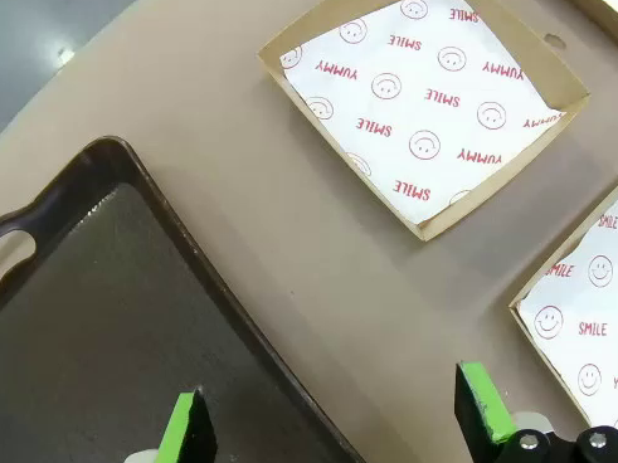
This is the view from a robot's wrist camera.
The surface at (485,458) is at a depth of 10cm.
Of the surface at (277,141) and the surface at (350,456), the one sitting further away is the surface at (277,141).
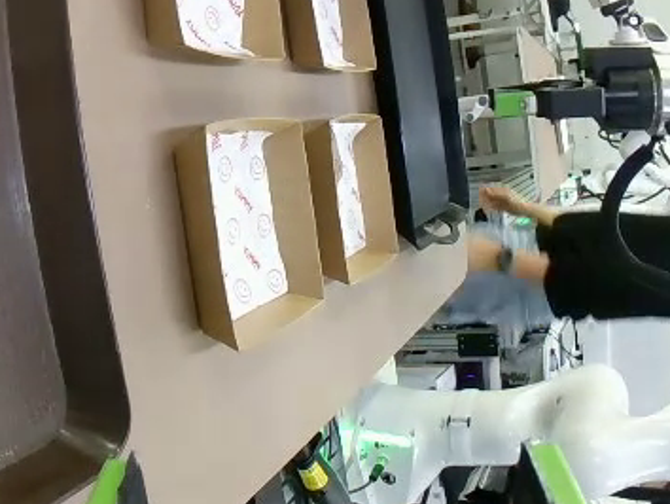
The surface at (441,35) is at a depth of 97cm.
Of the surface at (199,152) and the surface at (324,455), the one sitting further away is the surface at (324,455).
